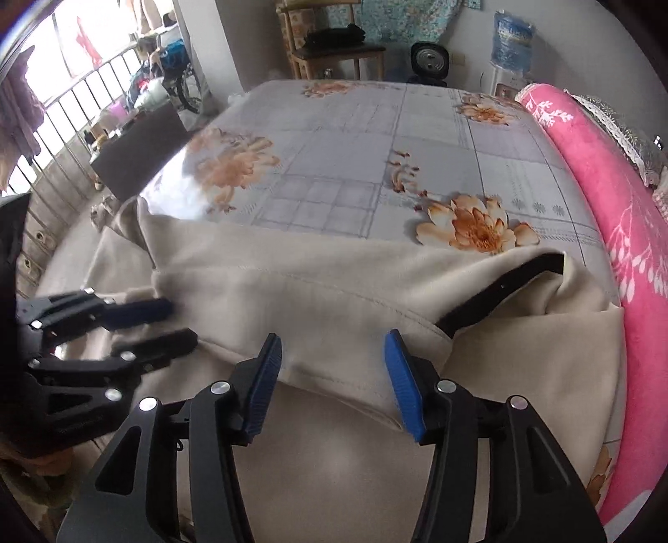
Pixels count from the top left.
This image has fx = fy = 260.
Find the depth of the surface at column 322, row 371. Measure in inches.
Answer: 4.9
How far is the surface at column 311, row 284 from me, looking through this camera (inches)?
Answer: 5.6
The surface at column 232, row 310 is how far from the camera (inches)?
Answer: 5.6
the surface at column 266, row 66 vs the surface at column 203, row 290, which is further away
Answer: surface at column 266, row 66
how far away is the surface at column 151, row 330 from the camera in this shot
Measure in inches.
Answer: 6.2
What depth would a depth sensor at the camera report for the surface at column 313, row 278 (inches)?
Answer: 5.8
